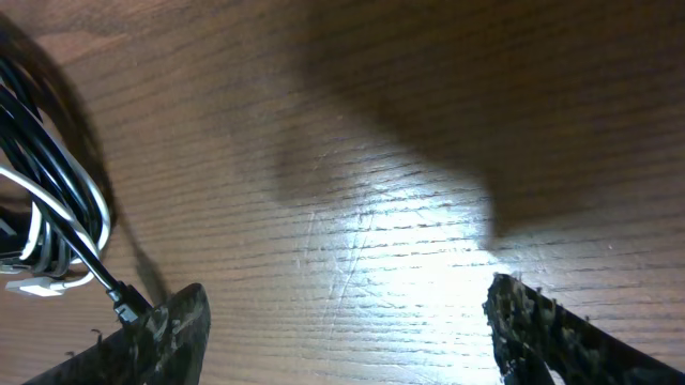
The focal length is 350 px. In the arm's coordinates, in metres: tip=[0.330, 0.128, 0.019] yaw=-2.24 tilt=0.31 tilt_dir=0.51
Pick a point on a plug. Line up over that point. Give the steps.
Plug: pixel (34, 287)
Spot straight below the gripper: (364, 263)
Gap right in the picture ≈ -0.167 m
Gap up in the picture ≈ -0.037 m
Picture right, in the arm's axes = (cos(yaw), sin(yaw)) = (cos(-2.24), sin(-2.24)) = (-0.620, -0.784)
Picture up, in the arm's axes = (-sin(yaw), cos(yaw)) = (0.784, -0.620)
Move = gap right × picture right + gap up × picture up = -0.167 × (-0.620, -0.784) + (-0.037) × (0.784, -0.620) = (0.075, 0.154) m
New position = tip + move = (0.330, 0.128) + (0.075, 0.154) = (0.405, 0.282) m
Distance to move = √(0.075² + 0.154²) = 0.171 m
Already lined up (within 0.02 m)? 0.171 ≥ 0.02, so no
